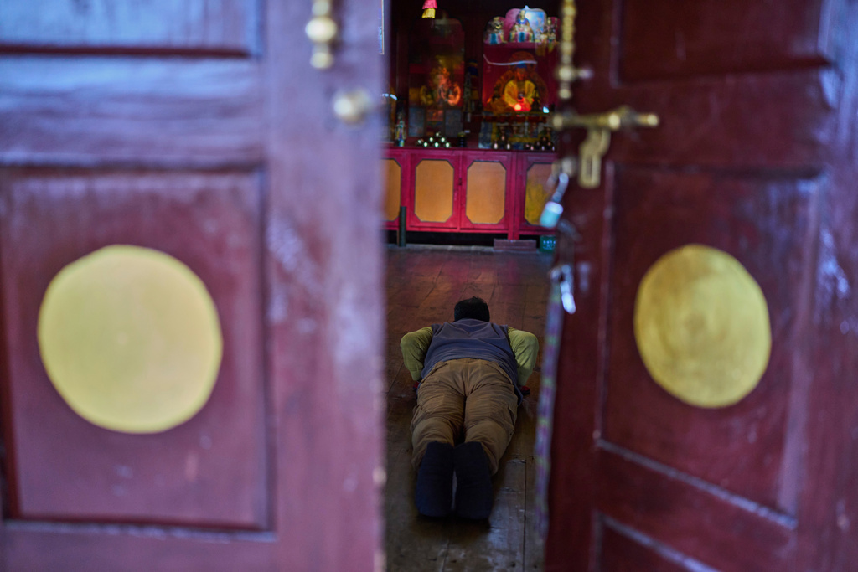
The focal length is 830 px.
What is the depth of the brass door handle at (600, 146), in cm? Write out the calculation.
Edge pixels: (551, 123), (659, 123)
True size ≈ 16.8 cm
Size in the image = 659 - 551 = 108 px
Depth = focal length * true size / size in the image = 830 * 16.8 / 108 = 129.1 cm
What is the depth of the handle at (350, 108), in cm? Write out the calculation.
Edge pixels: (332, 105), (373, 105)
True size ≈ 4.7 cm
Size in the image = 373 - 332 = 41 px
Depth = focal length * true size / size in the image = 830 * 4.7 / 41 = 95.1 cm
